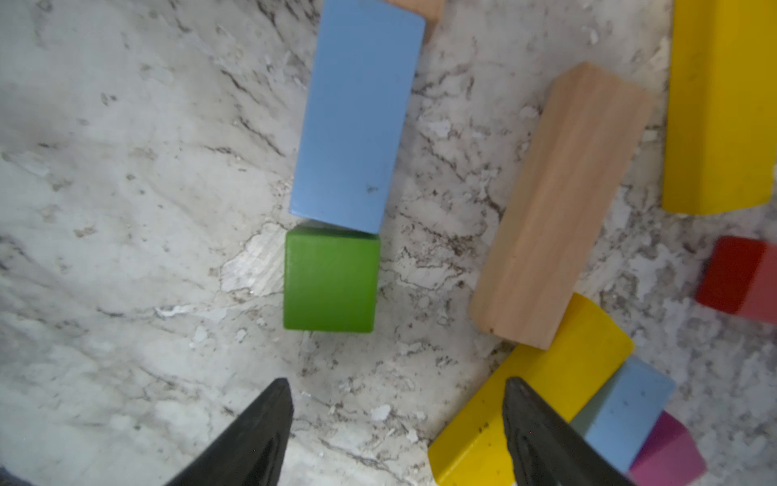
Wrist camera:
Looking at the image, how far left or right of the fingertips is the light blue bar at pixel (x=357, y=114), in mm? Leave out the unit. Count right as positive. -11
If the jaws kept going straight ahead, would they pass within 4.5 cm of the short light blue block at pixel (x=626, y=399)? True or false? False
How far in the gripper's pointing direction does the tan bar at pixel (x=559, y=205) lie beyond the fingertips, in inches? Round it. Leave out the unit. 1
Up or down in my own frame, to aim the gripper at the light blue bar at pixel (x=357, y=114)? up
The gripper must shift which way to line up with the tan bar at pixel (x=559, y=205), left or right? right
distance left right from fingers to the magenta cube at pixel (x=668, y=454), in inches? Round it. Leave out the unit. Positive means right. 5
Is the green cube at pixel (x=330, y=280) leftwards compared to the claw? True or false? True
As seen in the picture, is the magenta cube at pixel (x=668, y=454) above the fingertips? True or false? False
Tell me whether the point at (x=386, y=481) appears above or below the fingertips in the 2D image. Below
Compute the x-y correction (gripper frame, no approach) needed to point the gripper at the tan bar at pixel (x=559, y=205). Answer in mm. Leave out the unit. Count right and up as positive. 57, 57
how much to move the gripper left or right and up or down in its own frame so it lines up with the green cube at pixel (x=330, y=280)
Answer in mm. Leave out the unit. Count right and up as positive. -20, 38
